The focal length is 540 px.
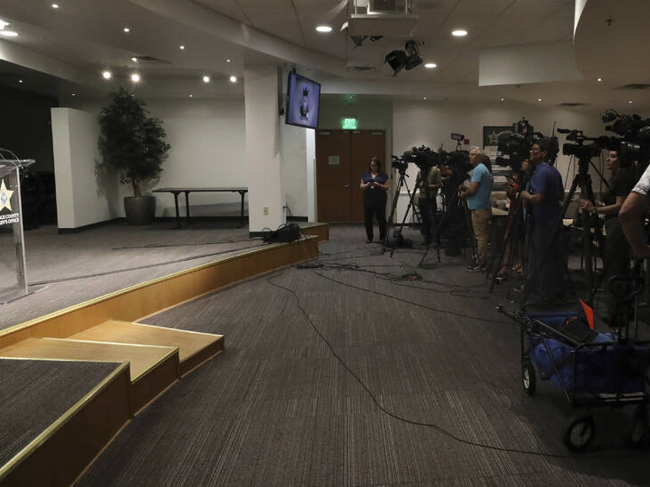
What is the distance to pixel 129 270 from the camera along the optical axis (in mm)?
6007

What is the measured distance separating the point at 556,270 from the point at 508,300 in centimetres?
52

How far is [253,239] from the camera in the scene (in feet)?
27.5

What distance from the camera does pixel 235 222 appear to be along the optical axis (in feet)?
38.3

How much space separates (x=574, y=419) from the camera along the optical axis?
2.15 m

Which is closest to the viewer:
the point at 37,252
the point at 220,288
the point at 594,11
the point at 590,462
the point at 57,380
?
the point at 590,462

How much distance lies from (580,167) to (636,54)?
2.95 m

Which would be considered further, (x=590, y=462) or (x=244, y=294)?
(x=244, y=294)

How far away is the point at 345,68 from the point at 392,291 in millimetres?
5533

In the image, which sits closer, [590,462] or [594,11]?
[590,462]

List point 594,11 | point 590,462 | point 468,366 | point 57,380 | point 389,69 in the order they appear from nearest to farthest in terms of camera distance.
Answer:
point 590,462 → point 57,380 → point 468,366 → point 594,11 → point 389,69

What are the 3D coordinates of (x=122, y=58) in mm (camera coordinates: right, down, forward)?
(-3207, -2982, 9213)

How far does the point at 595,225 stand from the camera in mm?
4922

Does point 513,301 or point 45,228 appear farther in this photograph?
point 45,228

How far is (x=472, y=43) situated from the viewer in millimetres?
7505

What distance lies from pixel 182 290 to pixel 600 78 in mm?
6195

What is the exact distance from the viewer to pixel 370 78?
34.5 ft

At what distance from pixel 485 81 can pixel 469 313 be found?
4874 millimetres

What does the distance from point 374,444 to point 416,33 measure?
19.7 feet

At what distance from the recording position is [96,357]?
318cm

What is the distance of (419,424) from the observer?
2.54 m

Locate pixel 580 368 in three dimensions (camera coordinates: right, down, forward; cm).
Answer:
(111, 55, 222)

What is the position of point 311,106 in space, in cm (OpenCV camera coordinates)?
(-20, -224, 893)
